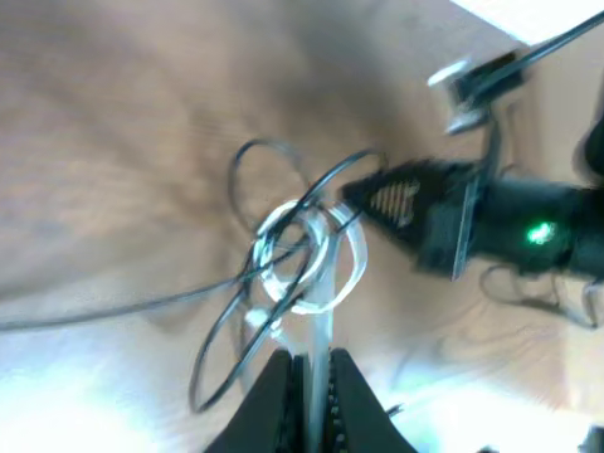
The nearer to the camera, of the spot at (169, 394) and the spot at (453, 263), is the spot at (453, 263).
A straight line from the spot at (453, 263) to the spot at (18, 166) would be 29.0 cm long.
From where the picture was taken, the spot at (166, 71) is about 34.6 cm away.
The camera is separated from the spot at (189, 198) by 35.1 cm.
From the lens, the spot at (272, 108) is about 41.4 cm away.
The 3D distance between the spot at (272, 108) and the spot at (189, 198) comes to 13.2 cm.
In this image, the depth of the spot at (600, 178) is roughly 21.2 cm.
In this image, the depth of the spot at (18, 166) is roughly 27.5 cm.
